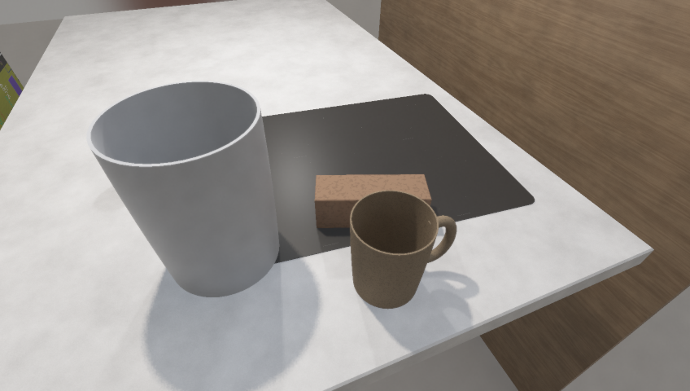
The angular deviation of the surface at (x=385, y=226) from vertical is 3 deg.
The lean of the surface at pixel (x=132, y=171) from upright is 0 deg.
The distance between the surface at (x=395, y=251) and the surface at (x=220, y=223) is 7.1in.
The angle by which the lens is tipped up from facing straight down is 47 deg.
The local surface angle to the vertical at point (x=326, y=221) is 0 deg.
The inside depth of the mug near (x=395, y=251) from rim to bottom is 3.3in.
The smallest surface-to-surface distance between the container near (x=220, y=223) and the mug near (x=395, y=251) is 2.9in.
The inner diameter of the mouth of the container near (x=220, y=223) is 4.5in.
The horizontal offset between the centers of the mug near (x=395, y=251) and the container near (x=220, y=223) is 6.6in.
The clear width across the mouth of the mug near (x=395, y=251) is 2.7in.
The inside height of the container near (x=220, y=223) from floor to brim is 6.2in.
